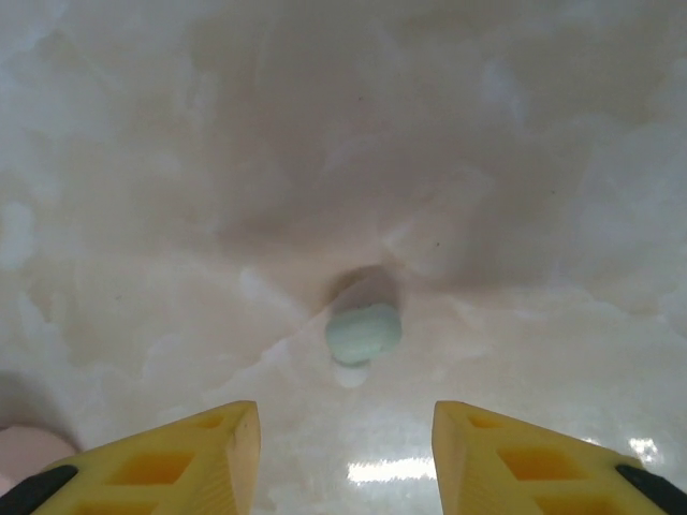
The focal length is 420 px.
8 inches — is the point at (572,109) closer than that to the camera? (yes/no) Yes
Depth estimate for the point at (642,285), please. About 4.3 inches
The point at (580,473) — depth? About 2.5 inches
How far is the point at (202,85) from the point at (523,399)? About 5.1 inches
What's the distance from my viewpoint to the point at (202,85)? About 4.7 inches
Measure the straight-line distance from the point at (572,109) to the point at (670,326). About 2.5 inches
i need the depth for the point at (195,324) About 5.4 inches
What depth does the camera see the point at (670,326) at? About 4.4 inches
